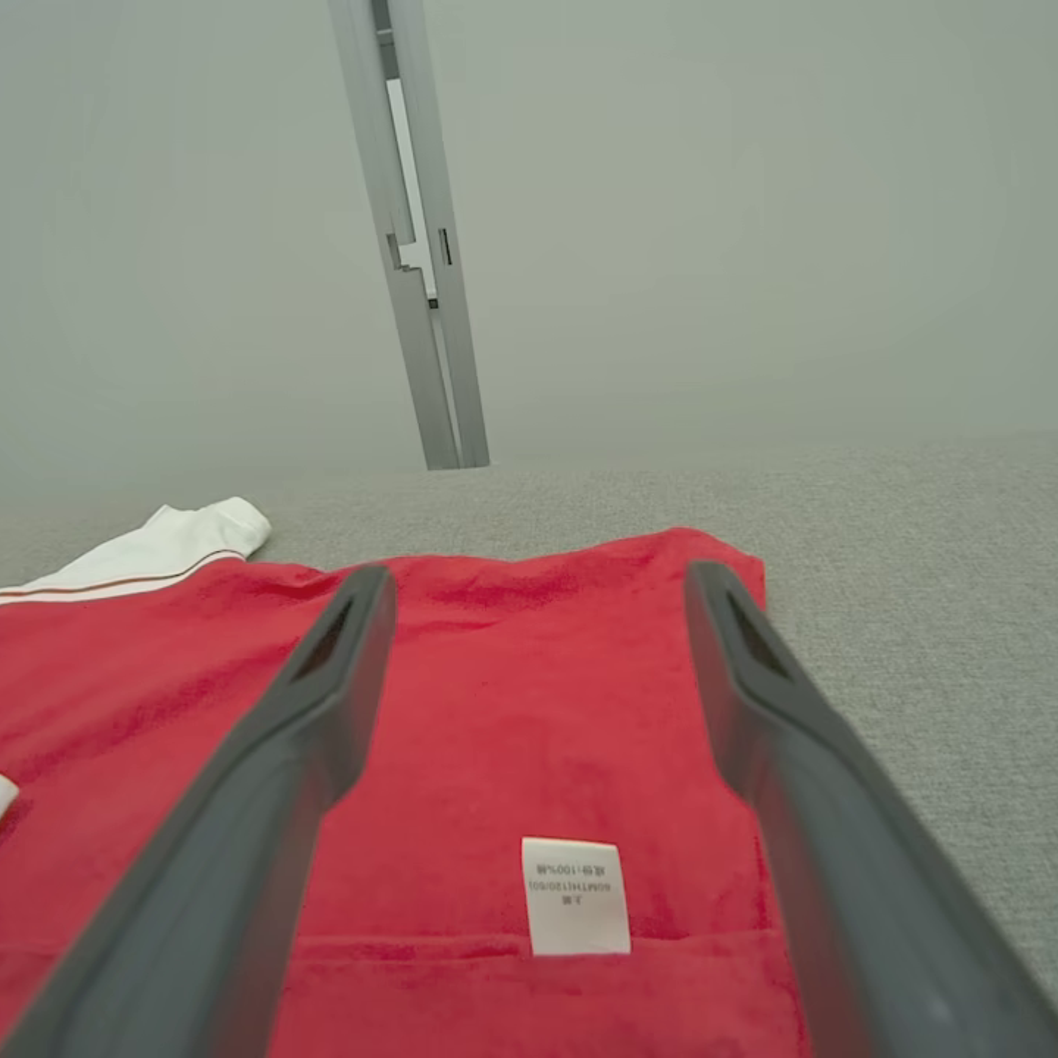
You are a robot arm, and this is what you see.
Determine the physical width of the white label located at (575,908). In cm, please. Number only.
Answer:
2.6
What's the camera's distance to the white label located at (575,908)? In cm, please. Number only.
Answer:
18.9
